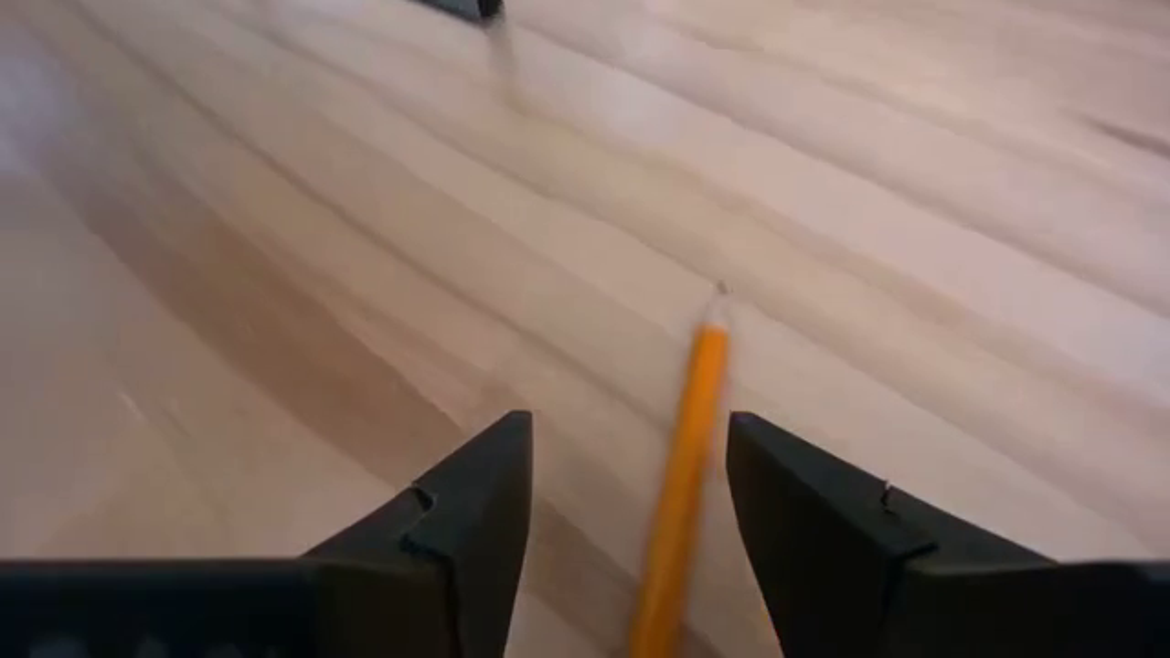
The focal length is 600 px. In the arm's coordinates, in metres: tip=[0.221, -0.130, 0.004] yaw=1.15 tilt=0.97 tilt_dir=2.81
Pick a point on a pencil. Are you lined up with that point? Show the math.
Pencil: at (680, 463)
Going straight down, the gripper lands at: (642, 472)
Gap right in the picture ~ 0.008 m
Gap up in the picture ~ 0.000 m
Picture right, in the arm's axes = (cos(yaw), sin(yaw)) = (cos(1.15), sin(1.15)) = (0.408, 0.913)
Picture up, in the arm's axes = (-sin(yaw), cos(yaw)) = (-0.913, 0.408)
Move = gap right * picture right + gap up * picture up = 0.008 * (0.408, 0.913) + 0.000 * (-0.913, 0.408) = (0.003, 0.007) m
Target = tip + move = (0.221, -0.130) + (0.003, 0.007) = (0.224, -0.123) m
Length of the move = sqrt(0.003**2 + 0.007**2) = 0.008 m
Lined up (within 0.02 m)? 0.008 < 0.02, so yes
